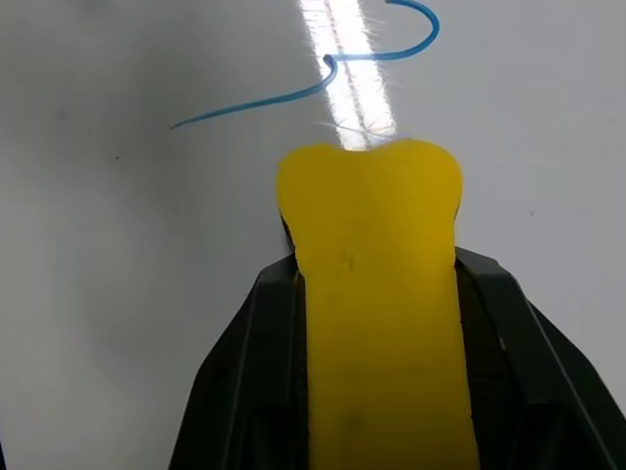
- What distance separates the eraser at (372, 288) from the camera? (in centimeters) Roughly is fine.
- about 8 cm
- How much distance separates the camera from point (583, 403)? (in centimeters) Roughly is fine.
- about 6 cm
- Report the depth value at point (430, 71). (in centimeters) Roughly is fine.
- about 12 cm
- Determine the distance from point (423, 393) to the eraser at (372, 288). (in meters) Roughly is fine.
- about 0.02 m
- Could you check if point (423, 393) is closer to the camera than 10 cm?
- yes
